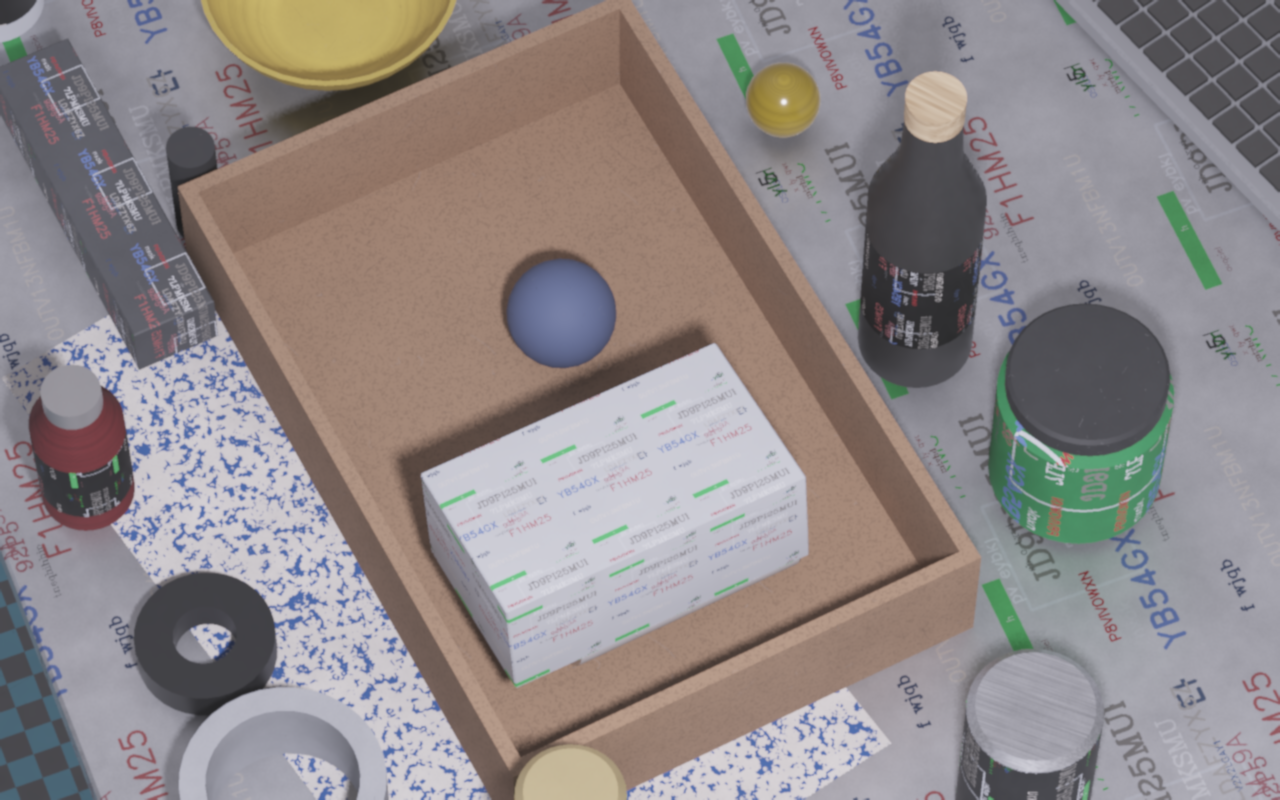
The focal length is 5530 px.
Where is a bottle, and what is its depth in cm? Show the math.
Location: (923, 243)
Endpoints: (865, 225), (983, 234)
Apparent span = √((983 - 865)² + (234 - 225)²) = 118 px
Real span ≈ 5.9 cm
Depth = focal length · real span / apparent span = 5530 · 5.9 / 118 = 276.5 cm
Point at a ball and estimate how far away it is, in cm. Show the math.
Location: (561, 313)
Endpoints: (507, 313), (616, 313)
Apparent span = 616 - 507 = 109 px
Real span ≈ 5.6 cm
Depth = focal length · real span / apparent span = 5530 · 5.6 / 109 = 284.1 cm
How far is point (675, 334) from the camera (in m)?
2.88
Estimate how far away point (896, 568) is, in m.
2.81
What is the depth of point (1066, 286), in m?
2.90
